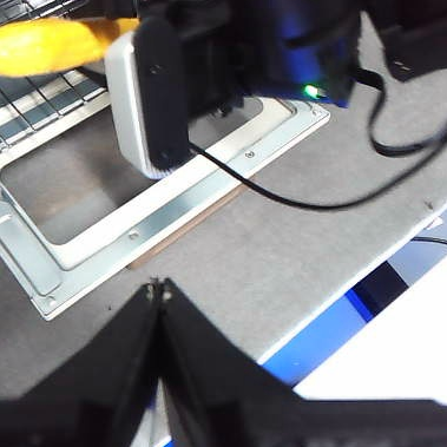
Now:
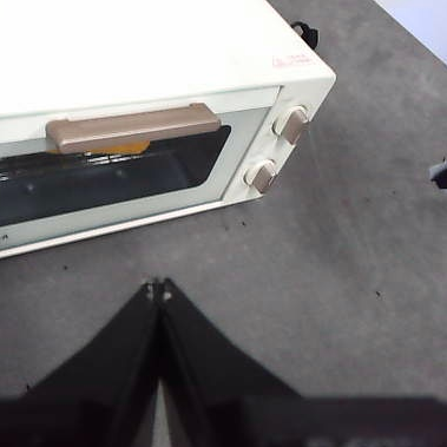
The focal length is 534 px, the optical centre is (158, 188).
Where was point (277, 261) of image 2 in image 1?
hidden
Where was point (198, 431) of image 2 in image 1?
on the gripper
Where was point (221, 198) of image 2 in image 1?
hidden
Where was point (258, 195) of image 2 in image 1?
hidden
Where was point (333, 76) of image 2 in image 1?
out of view
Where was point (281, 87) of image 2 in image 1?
out of view
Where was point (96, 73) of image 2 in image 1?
out of view
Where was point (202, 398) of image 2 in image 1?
on the gripper
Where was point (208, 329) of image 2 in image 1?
on the gripper
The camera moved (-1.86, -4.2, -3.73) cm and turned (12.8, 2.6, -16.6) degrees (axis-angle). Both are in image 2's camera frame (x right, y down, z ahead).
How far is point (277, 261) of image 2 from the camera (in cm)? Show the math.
Match in image 1: hidden, so can't triangulate
Estimated depth: about 59.7 cm
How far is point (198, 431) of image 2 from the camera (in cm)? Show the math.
Match in image 1: it moves with the camera, so can't triangulate
Estimated depth: about 7.8 cm
